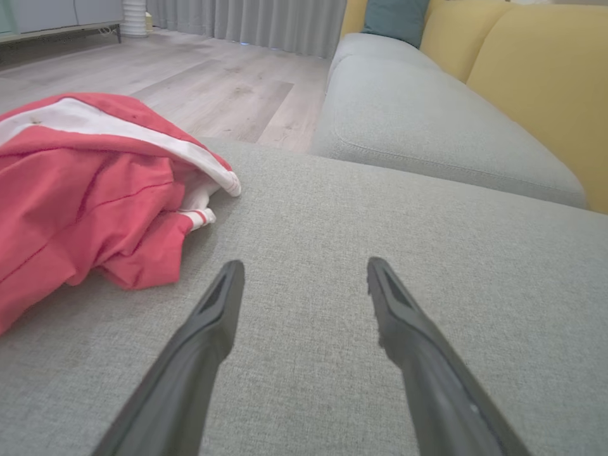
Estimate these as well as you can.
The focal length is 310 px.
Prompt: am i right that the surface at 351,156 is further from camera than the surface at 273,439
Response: Yep

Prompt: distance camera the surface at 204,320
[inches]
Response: About 3.1 inches

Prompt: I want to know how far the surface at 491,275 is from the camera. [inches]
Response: About 10.2 inches

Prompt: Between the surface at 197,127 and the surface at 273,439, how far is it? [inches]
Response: About 55.3 inches

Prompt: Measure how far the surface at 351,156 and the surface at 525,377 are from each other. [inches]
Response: About 18.4 inches

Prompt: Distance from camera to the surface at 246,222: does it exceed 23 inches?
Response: Nope

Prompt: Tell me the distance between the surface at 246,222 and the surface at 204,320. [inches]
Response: About 8.0 inches

